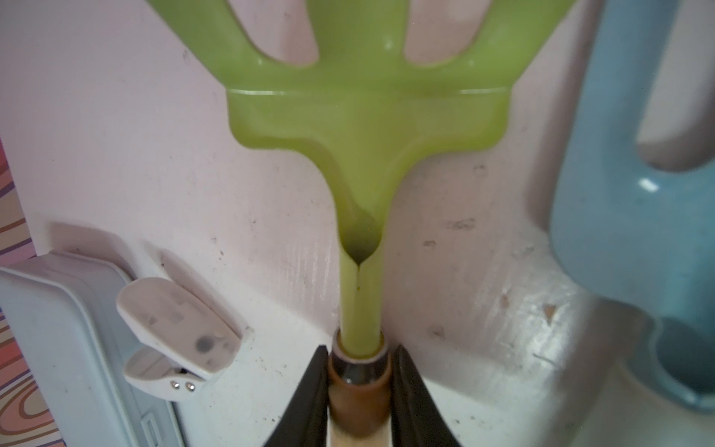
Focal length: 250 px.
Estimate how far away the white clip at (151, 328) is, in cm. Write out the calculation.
Actual size ≈ 5.5 cm
Opposite edges: (117, 298), (210, 382)
Size in pixels = √((210 - 117)² + (382 - 298)²) = 125 px
Distance from the camera = focal length × actual size / size in pixels = 250 × 5.5 / 125 = 11.0 cm
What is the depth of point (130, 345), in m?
0.141
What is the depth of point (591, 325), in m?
0.071
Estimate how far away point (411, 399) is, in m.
0.068
